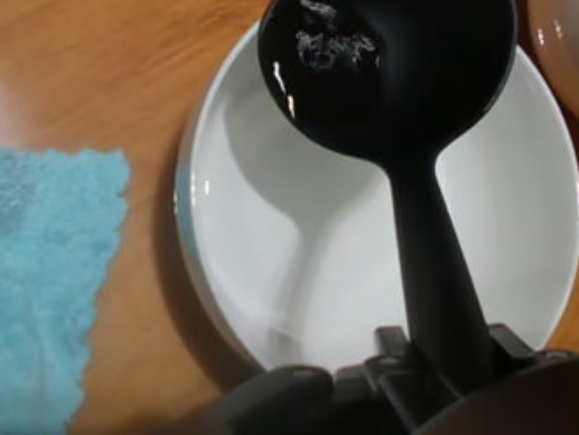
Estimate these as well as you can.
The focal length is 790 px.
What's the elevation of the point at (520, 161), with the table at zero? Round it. 6cm
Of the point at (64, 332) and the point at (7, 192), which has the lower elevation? The point at (64, 332)
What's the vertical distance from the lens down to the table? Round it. 36cm
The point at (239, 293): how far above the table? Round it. 2cm
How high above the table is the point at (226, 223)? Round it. 2cm
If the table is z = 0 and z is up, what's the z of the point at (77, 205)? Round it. 0cm
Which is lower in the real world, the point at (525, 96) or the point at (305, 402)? The point at (525, 96)
